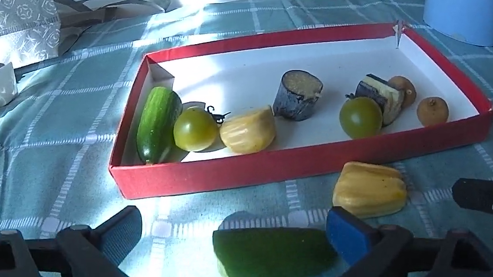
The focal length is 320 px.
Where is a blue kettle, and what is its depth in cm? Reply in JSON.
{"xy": [470, 3], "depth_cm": 36.1}
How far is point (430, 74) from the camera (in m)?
0.304
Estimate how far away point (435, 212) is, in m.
0.188
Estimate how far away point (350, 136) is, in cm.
24.1
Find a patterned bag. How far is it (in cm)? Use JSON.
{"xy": [26, 29], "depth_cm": 44.1}
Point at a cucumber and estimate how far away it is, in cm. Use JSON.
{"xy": [161, 111], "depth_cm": 25.7}
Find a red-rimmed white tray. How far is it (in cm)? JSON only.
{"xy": [234, 74], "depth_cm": 34.9}
